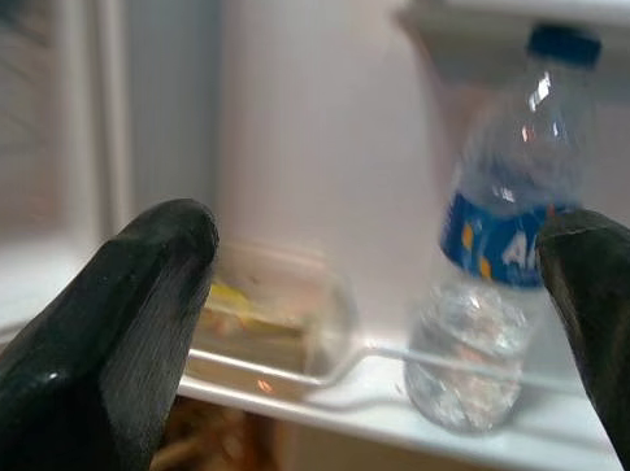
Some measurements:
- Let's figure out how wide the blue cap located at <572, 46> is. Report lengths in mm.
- 13 mm
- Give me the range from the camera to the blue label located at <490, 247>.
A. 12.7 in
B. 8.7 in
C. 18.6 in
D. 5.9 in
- B. 8.7 in
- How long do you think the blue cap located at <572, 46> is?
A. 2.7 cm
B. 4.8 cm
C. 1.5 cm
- A. 2.7 cm
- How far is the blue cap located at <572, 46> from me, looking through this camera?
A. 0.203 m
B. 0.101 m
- A. 0.203 m
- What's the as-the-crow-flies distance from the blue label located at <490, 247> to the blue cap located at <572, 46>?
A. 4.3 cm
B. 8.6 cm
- B. 8.6 cm
